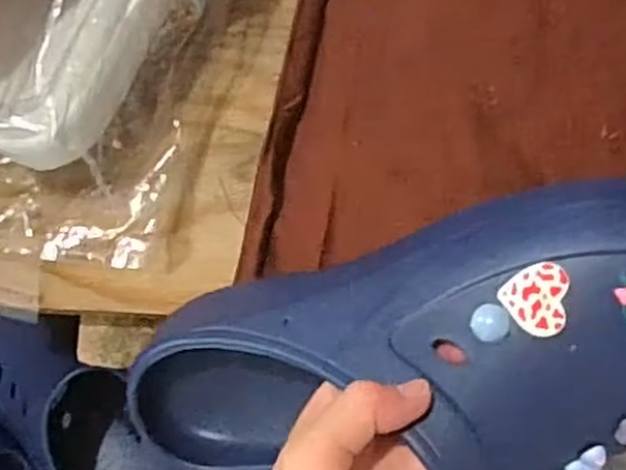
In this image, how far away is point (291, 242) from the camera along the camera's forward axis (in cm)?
40.0

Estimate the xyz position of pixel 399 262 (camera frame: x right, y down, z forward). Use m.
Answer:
(0.038, 0.012, 0.334)

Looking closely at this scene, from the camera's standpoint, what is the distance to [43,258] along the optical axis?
1.351ft

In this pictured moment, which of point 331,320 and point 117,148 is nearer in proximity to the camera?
point 331,320

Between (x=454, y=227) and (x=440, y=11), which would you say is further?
(x=440, y=11)

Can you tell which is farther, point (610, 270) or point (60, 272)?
point (60, 272)

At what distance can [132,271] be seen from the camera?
41.0cm

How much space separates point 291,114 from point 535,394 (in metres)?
0.195

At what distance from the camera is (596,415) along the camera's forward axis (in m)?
0.302

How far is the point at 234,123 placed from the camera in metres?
0.421

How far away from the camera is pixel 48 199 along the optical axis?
0.422 m

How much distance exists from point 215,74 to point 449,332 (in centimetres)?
20.6

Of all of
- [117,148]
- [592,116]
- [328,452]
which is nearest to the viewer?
[328,452]

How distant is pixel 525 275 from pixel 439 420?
6.6cm

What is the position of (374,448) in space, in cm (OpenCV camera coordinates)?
(2.4, 8.5, 29.8)

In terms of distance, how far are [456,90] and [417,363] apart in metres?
0.168

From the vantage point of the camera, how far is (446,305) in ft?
1.000

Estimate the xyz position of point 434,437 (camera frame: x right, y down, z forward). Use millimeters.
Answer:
(46, 77, 284)

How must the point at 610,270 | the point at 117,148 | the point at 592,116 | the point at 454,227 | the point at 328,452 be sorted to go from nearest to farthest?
the point at 328,452, the point at 610,270, the point at 454,227, the point at 592,116, the point at 117,148

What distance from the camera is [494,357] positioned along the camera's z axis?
29.4 centimetres

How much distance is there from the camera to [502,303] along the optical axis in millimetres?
298

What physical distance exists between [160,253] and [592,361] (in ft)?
0.749

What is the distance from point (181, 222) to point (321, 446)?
190 mm
